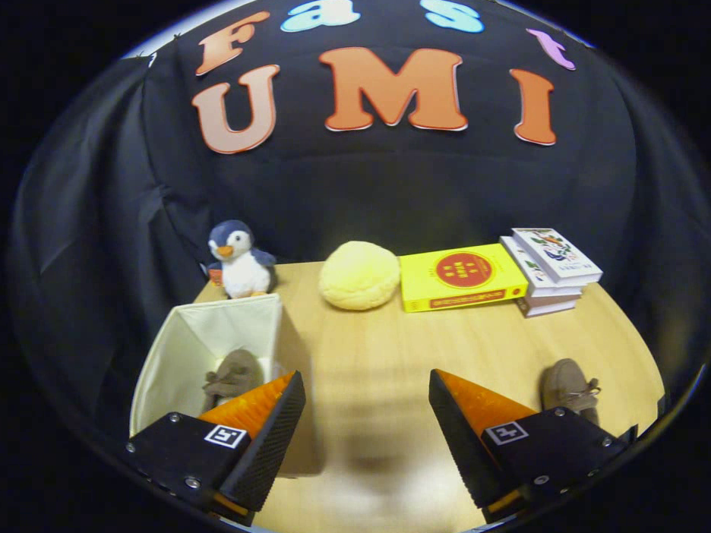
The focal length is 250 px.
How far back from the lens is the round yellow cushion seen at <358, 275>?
Somewhere near 18.1 in.
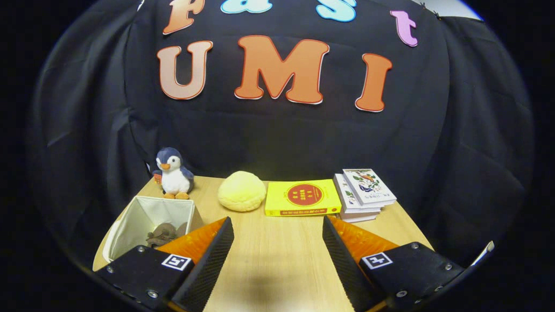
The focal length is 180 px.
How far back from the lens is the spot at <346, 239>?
Somewhere near 4.1 in.
